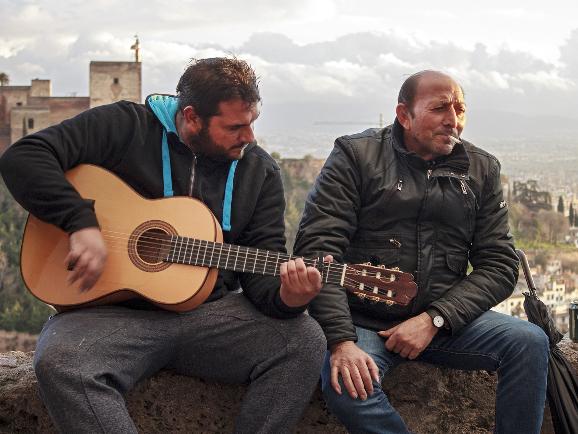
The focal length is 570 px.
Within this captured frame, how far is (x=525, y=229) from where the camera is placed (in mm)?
46143

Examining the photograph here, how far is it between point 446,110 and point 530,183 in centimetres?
5284

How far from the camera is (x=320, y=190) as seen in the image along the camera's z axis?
213cm

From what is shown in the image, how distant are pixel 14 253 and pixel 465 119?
43216mm

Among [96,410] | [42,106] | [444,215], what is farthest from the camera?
[42,106]

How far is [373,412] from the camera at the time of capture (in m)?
1.72

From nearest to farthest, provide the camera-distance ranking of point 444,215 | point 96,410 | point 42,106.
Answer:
point 96,410 → point 444,215 → point 42,106

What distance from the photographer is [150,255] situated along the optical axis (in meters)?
1.83

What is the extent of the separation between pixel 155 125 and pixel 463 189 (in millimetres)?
1159

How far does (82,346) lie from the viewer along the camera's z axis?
156 cm

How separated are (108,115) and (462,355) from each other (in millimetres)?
1488

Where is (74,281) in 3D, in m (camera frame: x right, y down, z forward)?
(-0.64, 0.19, 1.70)

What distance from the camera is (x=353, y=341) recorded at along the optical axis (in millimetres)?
1891

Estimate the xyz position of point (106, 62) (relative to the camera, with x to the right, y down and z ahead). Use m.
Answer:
(-12.78, -10.78, 40.26)

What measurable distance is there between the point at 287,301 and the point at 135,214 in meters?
0.57

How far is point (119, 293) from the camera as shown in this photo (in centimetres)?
177

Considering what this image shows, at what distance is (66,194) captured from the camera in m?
1.72

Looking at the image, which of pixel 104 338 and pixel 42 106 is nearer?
pixel 104 338

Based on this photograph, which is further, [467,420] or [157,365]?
[467,420]

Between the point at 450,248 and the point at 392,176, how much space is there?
348mm

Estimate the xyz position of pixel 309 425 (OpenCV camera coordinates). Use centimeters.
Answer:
(8, 77, 213)

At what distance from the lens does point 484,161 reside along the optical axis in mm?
2244

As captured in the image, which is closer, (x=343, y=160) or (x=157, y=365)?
(x=157, y=365)
